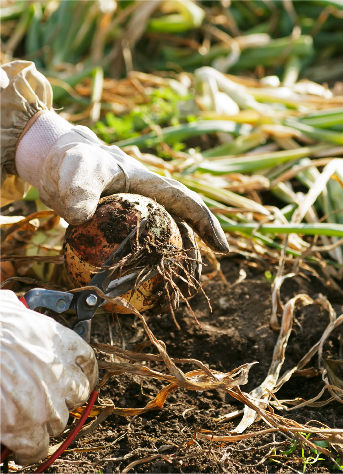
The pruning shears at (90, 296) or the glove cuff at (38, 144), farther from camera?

the glove cuff

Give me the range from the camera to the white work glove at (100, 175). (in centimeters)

50.9 centimeters

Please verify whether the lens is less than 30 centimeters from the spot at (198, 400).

no

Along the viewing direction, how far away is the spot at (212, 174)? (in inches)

31.3 inches

